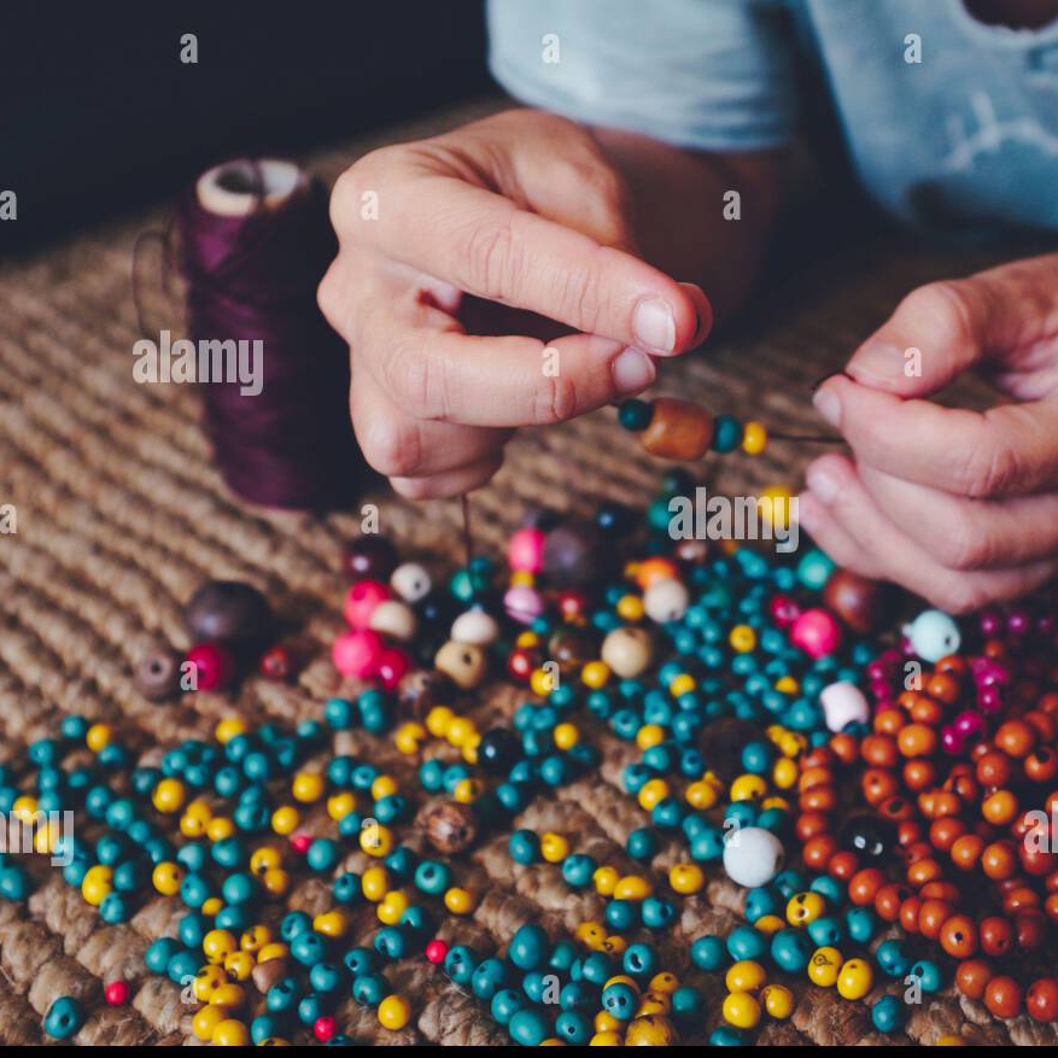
How long is the spool of thread please? 12 cm
